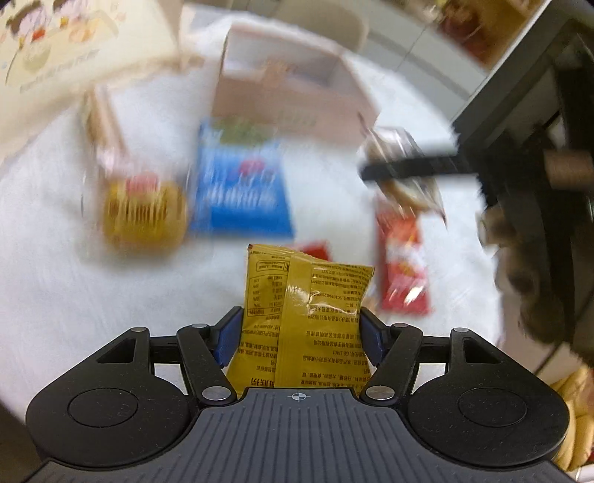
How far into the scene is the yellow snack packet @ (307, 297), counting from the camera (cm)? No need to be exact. 13
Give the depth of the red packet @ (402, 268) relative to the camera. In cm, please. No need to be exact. 27
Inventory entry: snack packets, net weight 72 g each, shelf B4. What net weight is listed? The listed net weight is 72 g each.
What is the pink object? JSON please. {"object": "open box"}
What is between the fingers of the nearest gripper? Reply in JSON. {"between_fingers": "yellow packet with dark printed text"}
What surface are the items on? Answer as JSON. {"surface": "white tabletop"}
